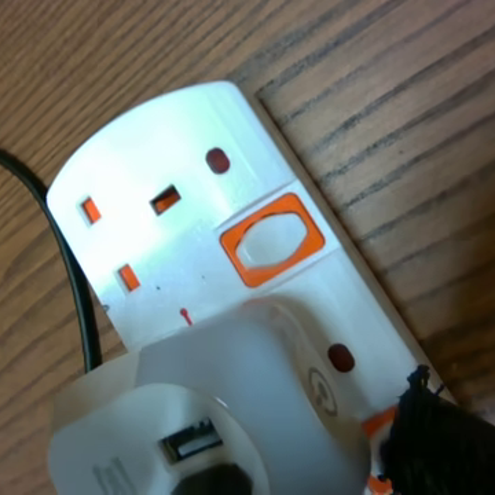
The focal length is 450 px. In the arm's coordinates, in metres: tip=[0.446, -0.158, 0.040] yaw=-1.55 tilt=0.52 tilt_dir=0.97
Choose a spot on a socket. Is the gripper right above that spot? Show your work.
Socket: at (186, 277)
Going straight down, the gripper lands at: (180, 409)
Gap right in the picture ~ -0.009 m
Gap up in the picture ~ 0.023 m
Picture right, in the arm's axes = (cos(yaw), sin(yaw)) = (cos(-1.55), sin(-1.55)) = (0.021, -1.000)
Picture up, in the arm's axes = (-sin(yaw), cos(yaw)) = (1.000, 0.021)
Move = gap right * picture right + gap up * picture up = -0.009 * (0.021, -1.000) + 0.023 * (1.000, 0.021) = (0.023, 0.009) m
New position = tip + move = (0.446, -0.158) + (0.023, 0.009) = (0.469, -0.149) m
Length of the move = sqrt(0.023**2 + 0.009**2) = 0.025 m
Lined up (within 0.02 m)? 0.025 >= 0.02, so no
